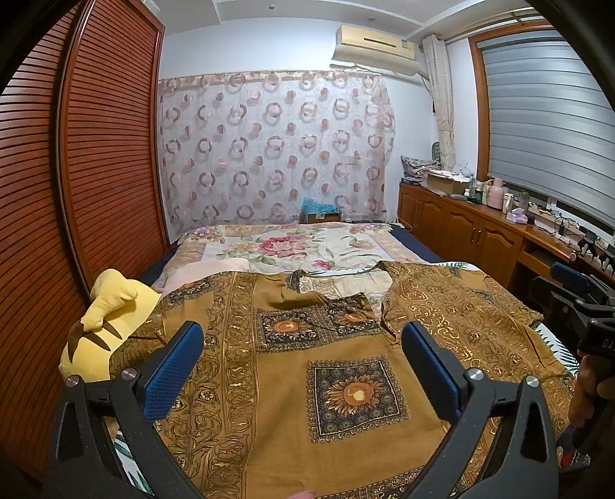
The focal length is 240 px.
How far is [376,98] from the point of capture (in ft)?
5.926

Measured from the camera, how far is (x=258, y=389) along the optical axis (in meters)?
0.228

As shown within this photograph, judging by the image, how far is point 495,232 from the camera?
1.139 metres

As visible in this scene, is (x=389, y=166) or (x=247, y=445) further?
(x=389, y=166)

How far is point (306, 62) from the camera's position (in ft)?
5.217

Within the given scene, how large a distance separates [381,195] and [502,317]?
2110mm

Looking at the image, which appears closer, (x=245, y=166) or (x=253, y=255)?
(x=253, y=255)

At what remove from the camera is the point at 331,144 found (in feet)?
6.463

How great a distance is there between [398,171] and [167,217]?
2.307 m

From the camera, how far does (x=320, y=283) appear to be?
1.388 ft

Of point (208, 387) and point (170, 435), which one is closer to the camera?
point (170, 435)

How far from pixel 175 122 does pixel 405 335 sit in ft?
7.508

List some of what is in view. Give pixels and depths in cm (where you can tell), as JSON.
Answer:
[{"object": "floral bedspread", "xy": [292, 246], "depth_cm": 126.9}, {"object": "yellow plush toy", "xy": [104, 326], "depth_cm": 38.7}, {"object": "wooden sideboard", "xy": [481, 227], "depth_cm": 126.3}, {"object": "louvred wooden wardrobe", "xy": [77, 184]}]

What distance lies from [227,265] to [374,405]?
0.317 metres

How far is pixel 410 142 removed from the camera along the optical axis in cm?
205.1

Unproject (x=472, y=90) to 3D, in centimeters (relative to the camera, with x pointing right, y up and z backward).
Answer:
(152.1, 150.4, -128.5)

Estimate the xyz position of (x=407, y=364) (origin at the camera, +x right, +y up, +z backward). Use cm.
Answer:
(12.8, -12.6, -24.7)

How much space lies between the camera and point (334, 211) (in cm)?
206.8
